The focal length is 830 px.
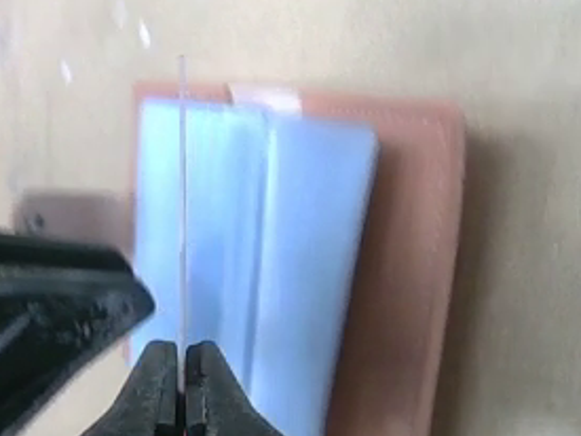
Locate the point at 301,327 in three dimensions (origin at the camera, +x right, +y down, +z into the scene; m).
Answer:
(0.002, 0.029, 0.219)

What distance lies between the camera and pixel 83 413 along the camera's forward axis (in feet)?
1.18

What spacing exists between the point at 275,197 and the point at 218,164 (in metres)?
0.04

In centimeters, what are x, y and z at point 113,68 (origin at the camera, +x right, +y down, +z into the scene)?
(-6.8, -5.7, 31.7)

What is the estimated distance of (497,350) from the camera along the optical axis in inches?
7.07

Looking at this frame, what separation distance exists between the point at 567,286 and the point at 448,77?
5.3 centimetres

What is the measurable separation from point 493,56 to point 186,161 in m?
0.12

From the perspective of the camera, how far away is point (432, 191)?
192 millimetres

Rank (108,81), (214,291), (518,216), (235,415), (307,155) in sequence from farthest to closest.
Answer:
(108,81) > (214,291) > (307,155) > (518,216) > (235,415)

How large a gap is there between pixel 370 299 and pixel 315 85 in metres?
0.06

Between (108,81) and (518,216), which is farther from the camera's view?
(108,81)

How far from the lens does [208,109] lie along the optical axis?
259 millimetres

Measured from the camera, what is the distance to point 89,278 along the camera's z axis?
21.7 centimetres

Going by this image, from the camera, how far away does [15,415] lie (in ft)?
0.69

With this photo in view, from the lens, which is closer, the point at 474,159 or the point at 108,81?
the point at 474,159

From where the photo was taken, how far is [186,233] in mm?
270

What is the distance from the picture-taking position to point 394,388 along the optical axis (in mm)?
201

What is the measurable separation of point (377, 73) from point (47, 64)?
21.0 cm

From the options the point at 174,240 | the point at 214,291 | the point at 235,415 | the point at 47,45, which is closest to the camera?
the point at 235,415

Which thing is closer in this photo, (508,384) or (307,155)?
(508,384)

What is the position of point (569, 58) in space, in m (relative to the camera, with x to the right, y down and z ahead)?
(0.052, -0.030, 0.166)

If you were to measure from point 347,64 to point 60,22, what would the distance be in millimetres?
187

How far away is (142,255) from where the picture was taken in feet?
0.94
